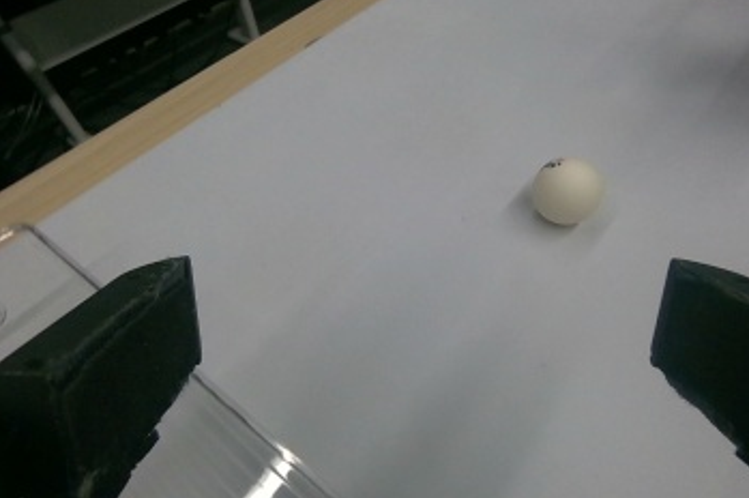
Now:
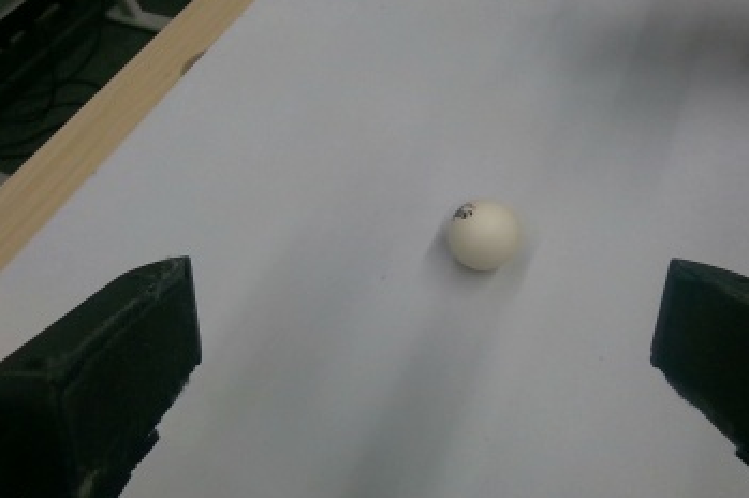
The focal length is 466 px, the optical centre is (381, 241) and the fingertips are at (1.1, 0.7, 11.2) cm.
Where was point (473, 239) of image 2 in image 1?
[558, 187]
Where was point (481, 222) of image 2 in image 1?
[568, 175]
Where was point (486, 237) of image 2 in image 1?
[570, 188]
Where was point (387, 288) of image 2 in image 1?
[466, 228]
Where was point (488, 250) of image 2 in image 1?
[570, 199]
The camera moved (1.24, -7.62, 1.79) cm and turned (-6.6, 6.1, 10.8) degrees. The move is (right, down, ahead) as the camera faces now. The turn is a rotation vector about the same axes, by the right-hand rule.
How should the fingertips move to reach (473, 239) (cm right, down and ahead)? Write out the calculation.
Same point in image 1: (558, 187)
Lens distortion: small
With the camera's turn undone = (558, 187) rotated by (6.6, -6.1, -10.8) degrees = (489, 107)
Parallax in y = 107 - 239 = -132 px
Pixels from centre = 107 - 241 = -134 px
Depth = (focal length · move down - pixels from centre · move ahead) / parallax = (466 · (-7.62) - (-134) · 1.79) / (-132) = (-3550.92 - (-239.86)) / (-132) = -3311.06 / (-132) = 25.1 cm
Right of the camera = (x - centre x) · depth / focal length = (473 - 381) · 25.1 / 466 = 5.0 cm
Down from the camera = (y - centre y) · depth / focal length = (239 - 241) · 25.1 / 466 = -0.1 cm
From the fingertips = (right, down, depth) - fingertips = (5.0, -0.1, 25.1) - (1.1, 0.7, 11.2) = (3.9, -0.8, 13.9) cm
Is that point where the fingertips would close? no
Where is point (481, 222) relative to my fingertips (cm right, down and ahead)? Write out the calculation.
Same point in image 1: (568, 175)
Lens distortion: small
With the camera's turn undone = (568, 175) rotated by (6.6, -6.1, -10.8) degrees = (497, 93)
Parallax in y = 93 - 222 = -129 px
Pixels from centre = 93 - 241 = -148 px
Depth = (focal length · move down - pixels from centre · move ahead) / parallax = (466 · (-7.62) - (-148) · 1.79) / (-129) = (-3550.92 - (-264.92)) / (-129) = -3286 / (-129) = 25.5 cm
Right of the camera = (x - centre x) · depth / focal length = (481 - 381) · 25.5 / 466 = 5.5 cm
Down from the camera = (y - centre y) · depth / focal length = (222 - 241) · 25.5 / 466 = -1.0 cm
From the fingertips = (right, down, depth) - fingertips = (5.5, -1.0, 25.5) - (1.1, 0.7, 11.2) = (4.4, -1.7, 14.3) cm
Is that point where the fingertips would close? no
